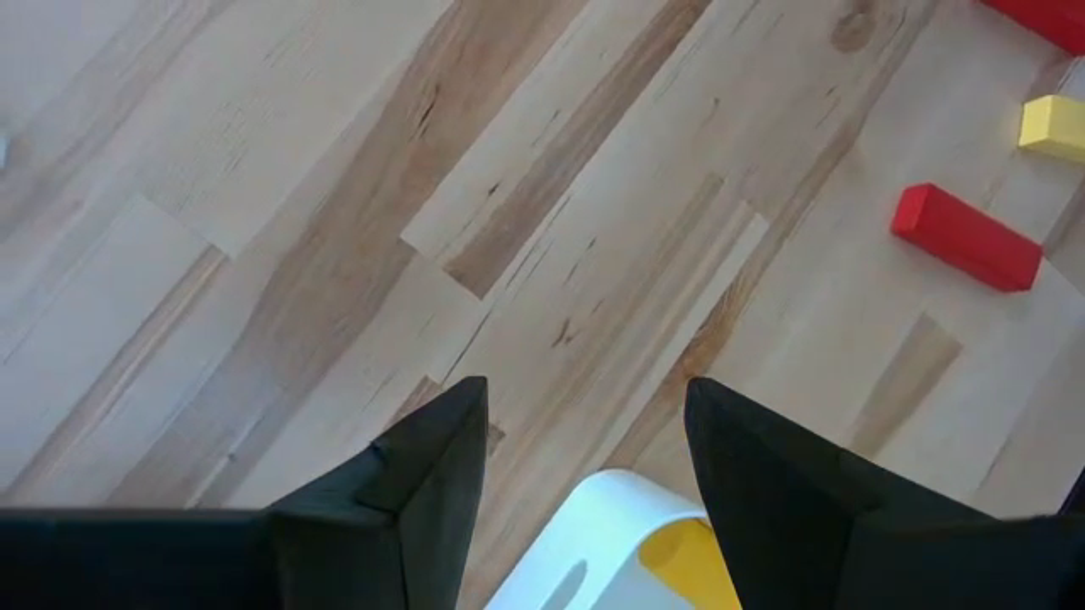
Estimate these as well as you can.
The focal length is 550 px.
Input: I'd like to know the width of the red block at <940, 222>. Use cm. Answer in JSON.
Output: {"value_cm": 2.8}
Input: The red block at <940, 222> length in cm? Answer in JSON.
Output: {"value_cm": 7.9}
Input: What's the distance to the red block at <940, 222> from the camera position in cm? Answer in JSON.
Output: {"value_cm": 26.6}
